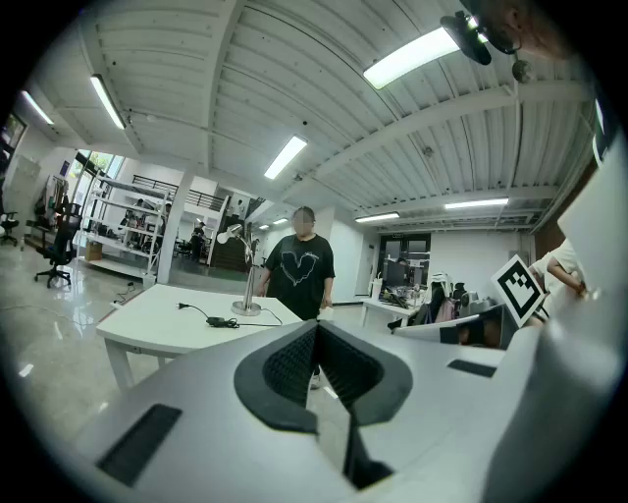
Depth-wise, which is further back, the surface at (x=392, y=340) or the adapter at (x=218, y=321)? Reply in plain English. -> Of the surface at (x=392, y=340) and the adapter at (x=218, y=321), the one sitting further away is the adapter at (x=218, y=321).
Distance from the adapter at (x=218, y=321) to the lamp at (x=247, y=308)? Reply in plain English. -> The segment joining the lamp at (x=247, y=308) and the adapter at (x=218, y=321) has a length of 0.22m.
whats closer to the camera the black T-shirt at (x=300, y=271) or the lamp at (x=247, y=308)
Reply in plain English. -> Between the black T-shirt at (x=300, y=271) and the lamp at (x=247, y=308), the one closer to the camera is the lamp.
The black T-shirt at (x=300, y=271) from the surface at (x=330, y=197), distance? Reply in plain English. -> Measured point to point, the black T-shirt at (x=300, y=271) and the surface at (x=330, y=197) are 3.02m apart.
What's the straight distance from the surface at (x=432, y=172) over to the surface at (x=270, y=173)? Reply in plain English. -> The direct distance between the surface at (x=432, y=172) and the surface at (x=270, y=173) works out to 2.78m.
